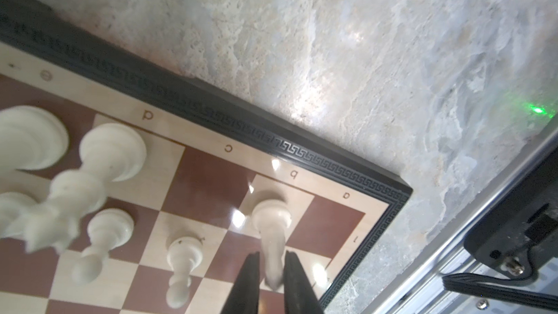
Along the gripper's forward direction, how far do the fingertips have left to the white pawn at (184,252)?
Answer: 9 millimetres
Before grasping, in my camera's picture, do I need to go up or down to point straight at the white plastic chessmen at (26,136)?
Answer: up
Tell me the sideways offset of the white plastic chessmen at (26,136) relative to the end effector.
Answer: left 76 millimetres
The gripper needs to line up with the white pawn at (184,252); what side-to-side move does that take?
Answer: left 38 millimetres
